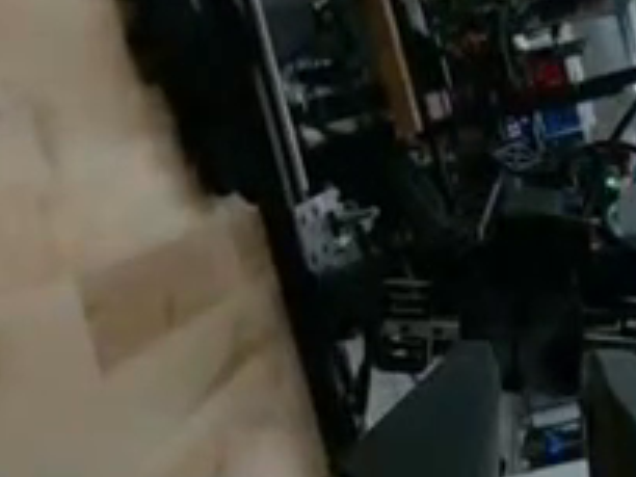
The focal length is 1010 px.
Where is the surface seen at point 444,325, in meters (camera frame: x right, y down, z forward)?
(0.078, 0.053, 0.614)

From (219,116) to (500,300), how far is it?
8.01 inches

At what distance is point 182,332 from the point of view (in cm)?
52.1

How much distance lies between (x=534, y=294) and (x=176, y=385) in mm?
223

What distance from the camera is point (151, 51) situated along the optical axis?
1.865 feet

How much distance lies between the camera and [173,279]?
528 millimetres

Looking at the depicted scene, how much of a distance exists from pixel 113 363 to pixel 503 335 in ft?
0.783

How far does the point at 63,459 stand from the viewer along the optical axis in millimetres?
386

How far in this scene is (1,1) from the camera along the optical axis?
0.421 m

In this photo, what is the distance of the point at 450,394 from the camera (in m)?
0.090

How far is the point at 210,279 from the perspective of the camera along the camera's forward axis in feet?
1.895

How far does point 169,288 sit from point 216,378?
0.063 m

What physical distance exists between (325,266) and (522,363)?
25.0 centimetres

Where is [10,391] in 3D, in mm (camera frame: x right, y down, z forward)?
(-104, 52, 363)

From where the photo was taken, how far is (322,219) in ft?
2.570

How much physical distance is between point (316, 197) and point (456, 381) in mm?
699

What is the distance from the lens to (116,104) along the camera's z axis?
0.508 m

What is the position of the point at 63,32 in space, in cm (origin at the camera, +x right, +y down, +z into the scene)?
(-11.2, -9.3, 46.8)
